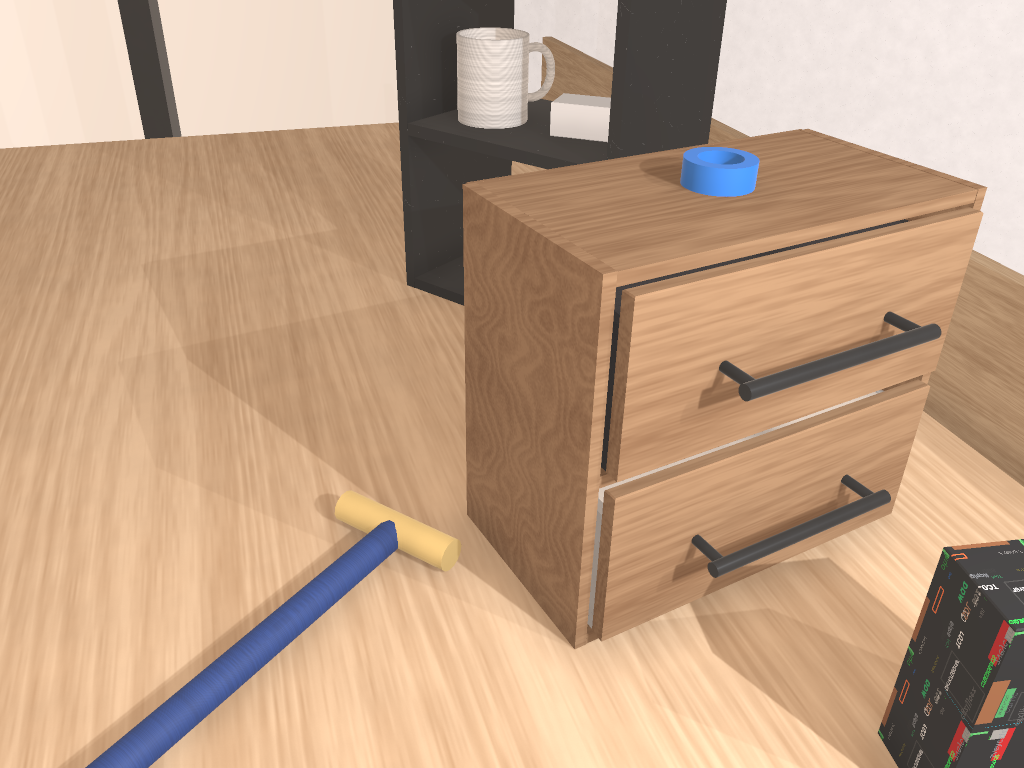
From the viewpoint of this shot, is pixel column 336, row 539 under 120 cm away? Format: JSON

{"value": true}

Depth reading at the hammer @ column 282, row 626, in centimetres? No need to be exact. Format: JSON

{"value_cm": 61}

What is the depth value of the mug @ column 497, row 76, in centimetres? No need to be exact. Format: JSON

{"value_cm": 99}

Seen from the camera, which is farther off, pixel column 299, row 605 or pixel column 280, row 154? Format: JSON

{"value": "pixel column 280, row 154"}

Please tell me the depth of pixel column 812, row 531 as seen from the camera. In centimetres, please. No need to be exact. Format: JSON

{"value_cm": 62}

